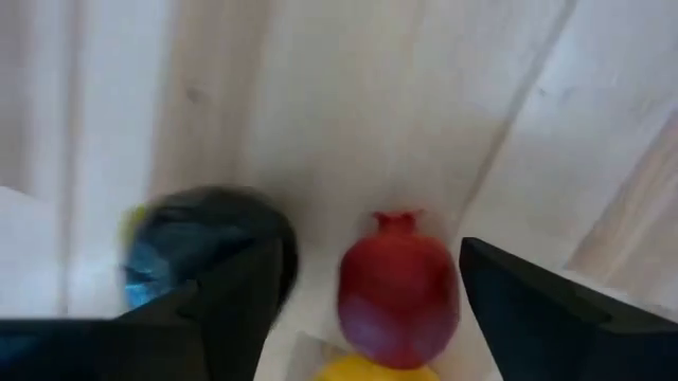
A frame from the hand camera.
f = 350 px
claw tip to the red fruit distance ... 14 mm
